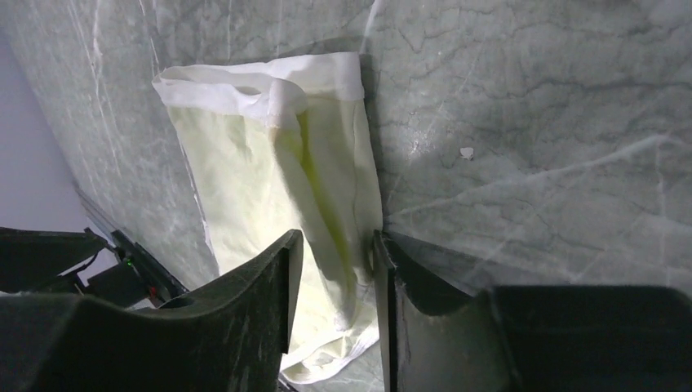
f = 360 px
From the wrist camera view, how far is the cloth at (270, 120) from the fingertips (cm)? The gap from the gripper tips to the cloth is around 5.7 cm.
